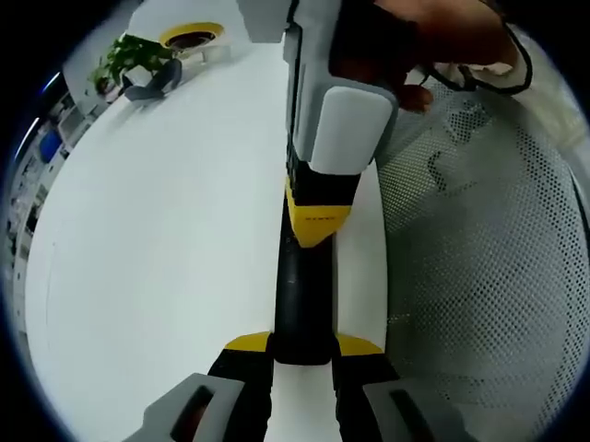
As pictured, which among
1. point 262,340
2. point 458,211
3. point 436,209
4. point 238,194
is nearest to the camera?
point 262,340

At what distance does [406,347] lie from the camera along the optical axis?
0.409 ft

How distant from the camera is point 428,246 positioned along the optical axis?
137 mm

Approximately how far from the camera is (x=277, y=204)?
16.6cm

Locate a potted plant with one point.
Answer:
(138, 60)

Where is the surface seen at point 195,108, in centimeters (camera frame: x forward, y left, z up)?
(24.2, 18.6, 21.9)

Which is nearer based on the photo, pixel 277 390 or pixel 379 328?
pixel 277 390

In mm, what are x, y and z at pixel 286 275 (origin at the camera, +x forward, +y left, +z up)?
(135, 13, -28)

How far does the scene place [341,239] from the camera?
15.6 centimetres

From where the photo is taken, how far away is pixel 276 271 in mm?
144

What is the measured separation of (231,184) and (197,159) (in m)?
0.068

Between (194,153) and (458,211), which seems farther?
(194,153)

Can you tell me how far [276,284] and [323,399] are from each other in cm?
9.7

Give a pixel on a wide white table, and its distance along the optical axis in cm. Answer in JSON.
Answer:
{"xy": [157, 230], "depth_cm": 15.3}

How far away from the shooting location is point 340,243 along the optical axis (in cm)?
15.4

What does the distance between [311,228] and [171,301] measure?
0.133 metres

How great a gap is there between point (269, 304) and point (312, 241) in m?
0.059

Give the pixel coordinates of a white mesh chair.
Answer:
(479, 276)

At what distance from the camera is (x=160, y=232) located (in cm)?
15.3

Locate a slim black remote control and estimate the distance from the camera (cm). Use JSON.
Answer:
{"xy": [300, 295], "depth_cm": 12.9}

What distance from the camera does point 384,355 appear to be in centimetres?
7.4
